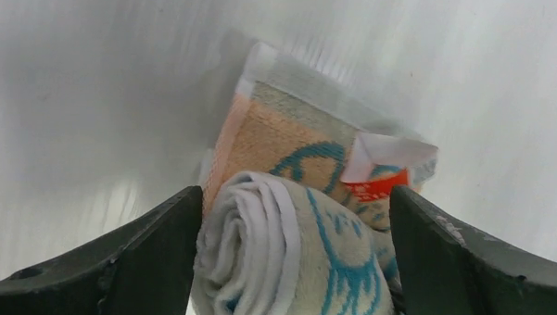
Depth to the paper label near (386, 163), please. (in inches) 7.6 inches
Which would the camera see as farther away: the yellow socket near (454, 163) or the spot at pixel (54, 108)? This photo doesn't show any yellow socket.
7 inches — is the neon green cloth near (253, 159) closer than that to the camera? I can't see the neon green cloth here.
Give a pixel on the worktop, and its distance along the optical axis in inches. (42, 59), 5.0 inches
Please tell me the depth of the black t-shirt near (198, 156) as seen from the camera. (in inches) I'd need a view that shows the black t-shirt, and this one doesn't.
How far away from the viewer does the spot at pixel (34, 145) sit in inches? 5.3 inches
